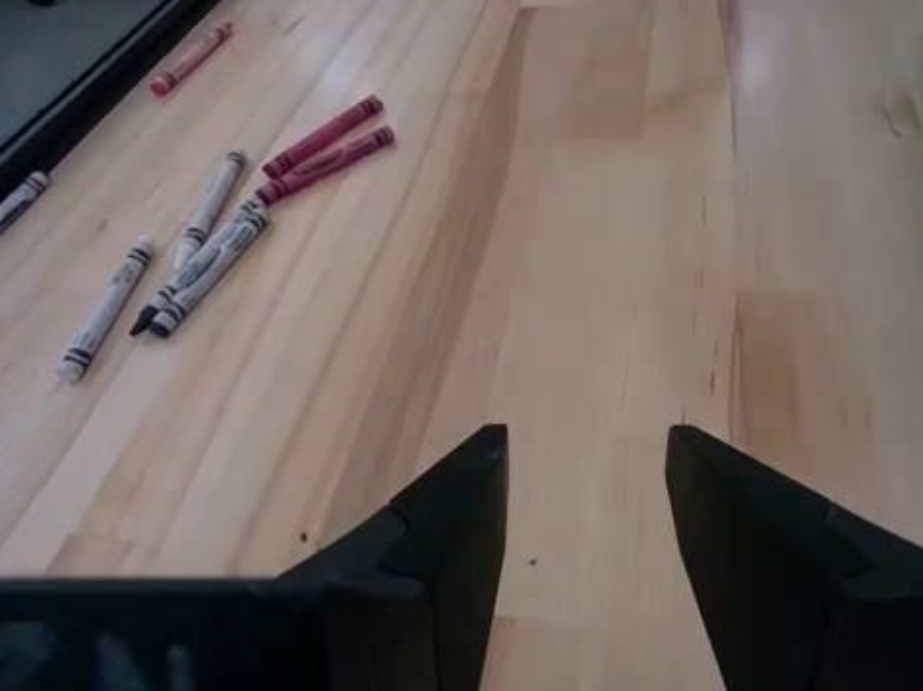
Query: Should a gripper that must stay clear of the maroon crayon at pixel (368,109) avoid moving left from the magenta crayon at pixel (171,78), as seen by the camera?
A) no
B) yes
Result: A) no
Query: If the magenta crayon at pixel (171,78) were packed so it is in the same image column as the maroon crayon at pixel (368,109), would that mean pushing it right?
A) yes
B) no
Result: A) yes
